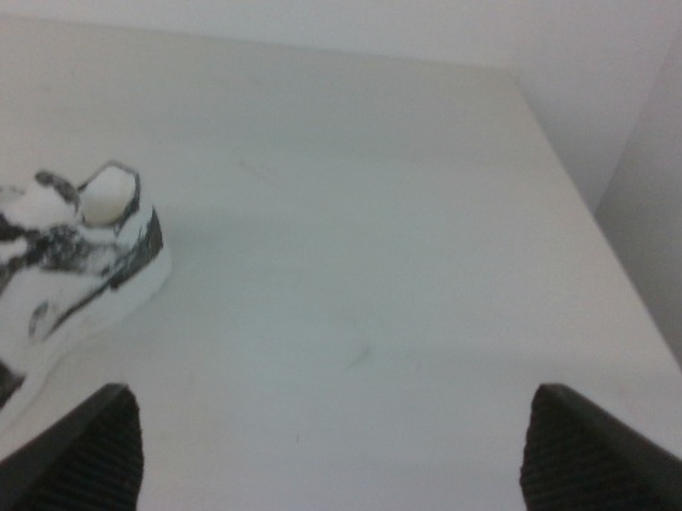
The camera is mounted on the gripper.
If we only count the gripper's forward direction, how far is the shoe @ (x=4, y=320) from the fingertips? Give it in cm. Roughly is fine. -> 13 cm
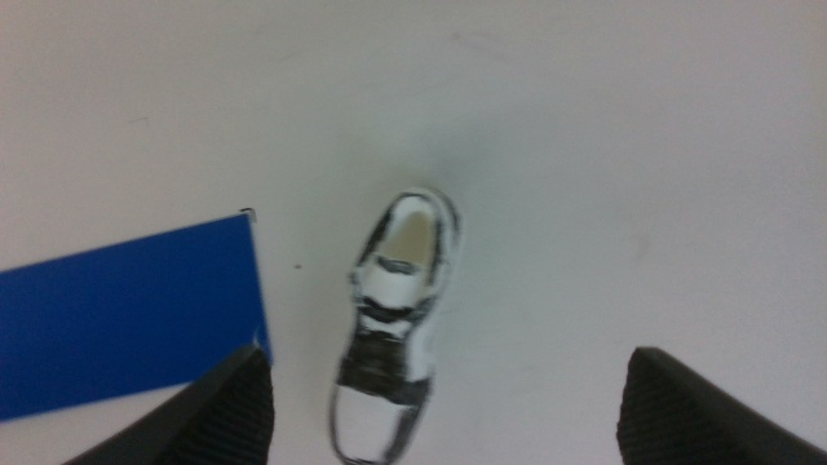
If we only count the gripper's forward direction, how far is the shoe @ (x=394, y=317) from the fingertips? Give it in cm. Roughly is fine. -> 17 cm
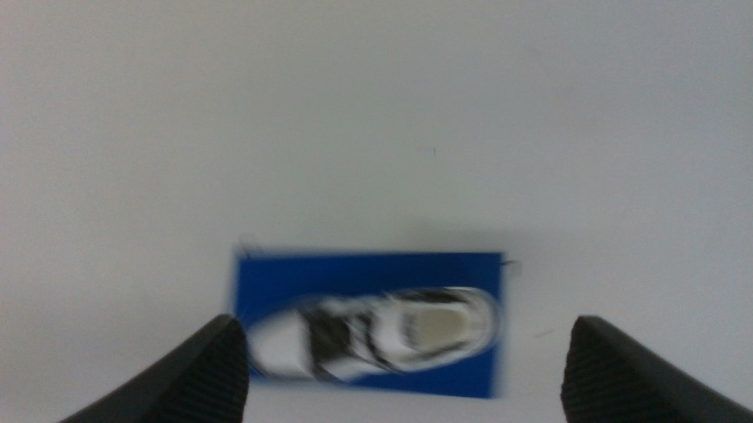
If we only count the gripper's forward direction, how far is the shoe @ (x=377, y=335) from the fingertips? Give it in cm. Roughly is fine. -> 17 cm
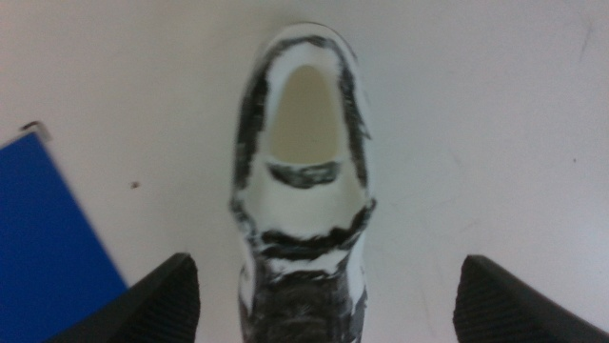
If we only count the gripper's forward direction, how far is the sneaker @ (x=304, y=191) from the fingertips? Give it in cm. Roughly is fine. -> 3 cm
